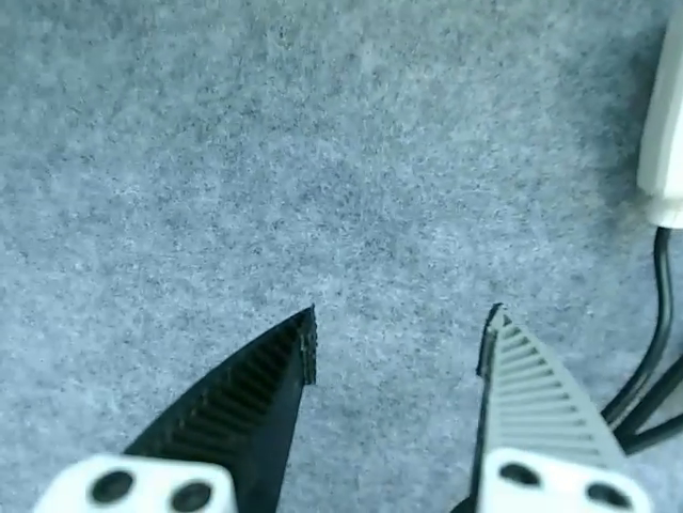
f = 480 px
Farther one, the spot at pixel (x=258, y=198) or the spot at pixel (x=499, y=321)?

spot at pixel (x=258, y=198)

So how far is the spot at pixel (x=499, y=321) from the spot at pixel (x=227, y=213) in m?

0.093

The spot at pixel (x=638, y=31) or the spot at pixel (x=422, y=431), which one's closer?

spot at pixel (x=638, y=31)

